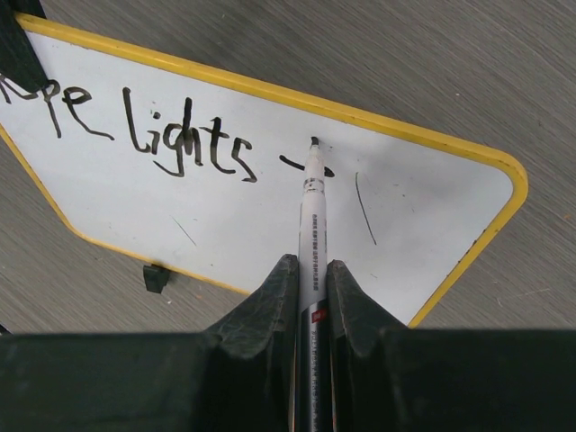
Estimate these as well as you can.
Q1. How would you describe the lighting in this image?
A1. The scene is lit by soft, fairly even light without harsh shadows.

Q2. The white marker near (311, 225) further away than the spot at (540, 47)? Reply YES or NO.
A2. NO

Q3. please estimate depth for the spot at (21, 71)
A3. approx. 20.5 cm

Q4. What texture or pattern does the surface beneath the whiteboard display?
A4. A streaky wood-like grain

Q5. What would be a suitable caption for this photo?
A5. A gripper holds a marker against a small whiteboard that already bears handwriting.

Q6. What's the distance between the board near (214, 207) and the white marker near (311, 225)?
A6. approx. 14.1 cm

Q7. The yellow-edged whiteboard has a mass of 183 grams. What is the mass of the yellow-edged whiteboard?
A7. The yellow-edged whiteboard has a mass of 183 grams.

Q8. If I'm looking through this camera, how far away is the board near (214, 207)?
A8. approx. 26.2 cm

